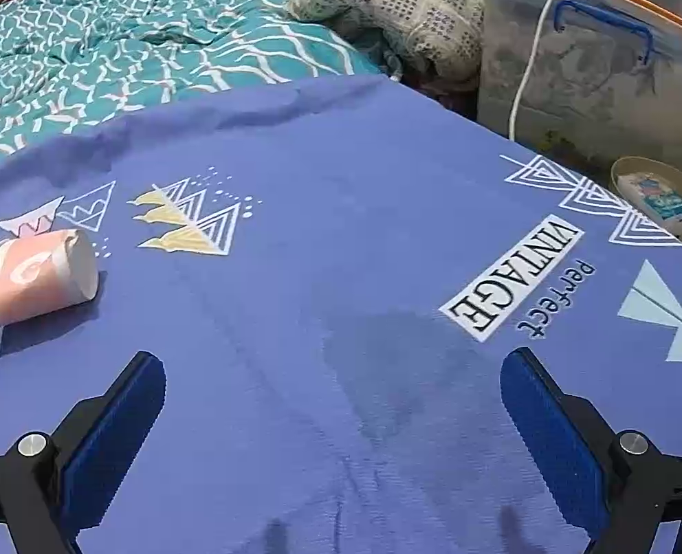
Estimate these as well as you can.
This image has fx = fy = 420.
the spot at (x=313, y=242) depth value ... 32 cm
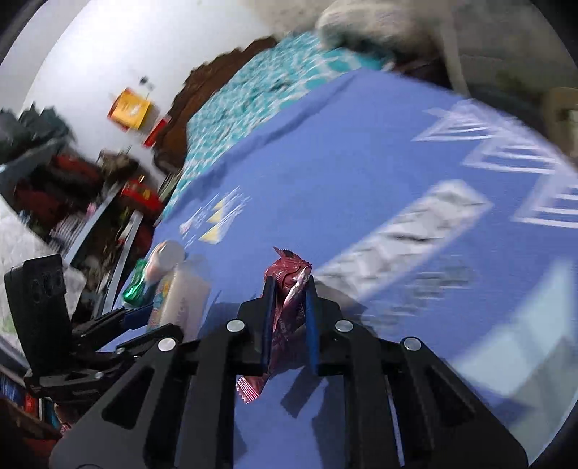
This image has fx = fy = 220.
the spot at (x=166, y=250) depth value ... 23 cm
